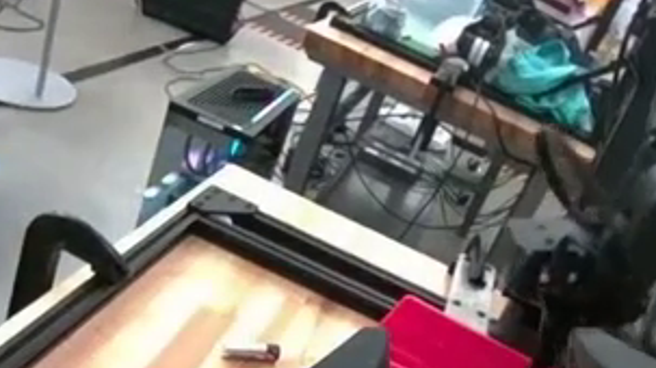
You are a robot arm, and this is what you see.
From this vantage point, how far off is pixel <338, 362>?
0.09 m
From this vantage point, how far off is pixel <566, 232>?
0.47 m
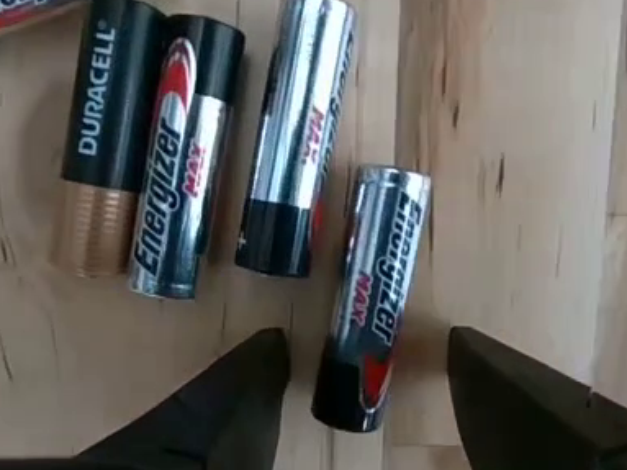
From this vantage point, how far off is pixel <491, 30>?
0.10 m
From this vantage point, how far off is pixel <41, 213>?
0.10 m
